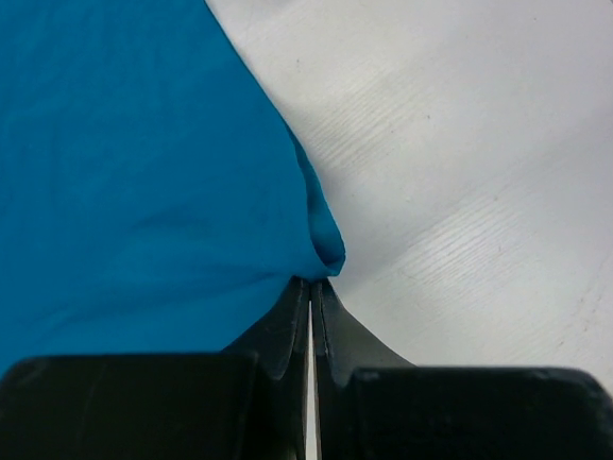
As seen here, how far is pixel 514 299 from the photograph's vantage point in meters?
0.285

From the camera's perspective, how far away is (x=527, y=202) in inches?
10.89

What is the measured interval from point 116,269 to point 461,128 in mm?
272

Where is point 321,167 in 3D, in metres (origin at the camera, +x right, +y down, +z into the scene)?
(0.010, -0.044, 0.295)

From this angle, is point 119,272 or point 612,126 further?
point 119,272

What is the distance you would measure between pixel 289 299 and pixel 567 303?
0.248 meters

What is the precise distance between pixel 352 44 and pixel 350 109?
0.044 meters

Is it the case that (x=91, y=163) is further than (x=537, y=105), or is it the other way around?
(x=91, y=163)

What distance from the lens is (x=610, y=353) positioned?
0.916 ft

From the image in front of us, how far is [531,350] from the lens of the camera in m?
0.287

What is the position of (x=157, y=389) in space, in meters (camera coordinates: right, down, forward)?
(-0.012, 0.012, 0.032)

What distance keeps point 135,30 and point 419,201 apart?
0.239 metres

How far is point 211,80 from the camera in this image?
11.79 inches

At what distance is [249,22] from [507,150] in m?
0.198

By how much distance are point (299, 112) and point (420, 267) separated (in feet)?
0.452

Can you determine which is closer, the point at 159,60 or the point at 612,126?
the point at 612,126

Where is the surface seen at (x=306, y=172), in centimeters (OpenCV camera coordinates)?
(0.0, -4.0, 29.3)

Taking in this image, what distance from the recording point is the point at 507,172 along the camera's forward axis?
0.907 ft

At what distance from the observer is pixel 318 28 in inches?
11.27

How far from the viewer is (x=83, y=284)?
33.0 centimetres

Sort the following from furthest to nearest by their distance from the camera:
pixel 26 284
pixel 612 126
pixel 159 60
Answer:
pixel 26 284
pixel 159 60
pixel 612 126

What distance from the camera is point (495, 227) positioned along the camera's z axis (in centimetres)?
28.1

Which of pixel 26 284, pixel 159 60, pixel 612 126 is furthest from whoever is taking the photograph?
pixel 26 284
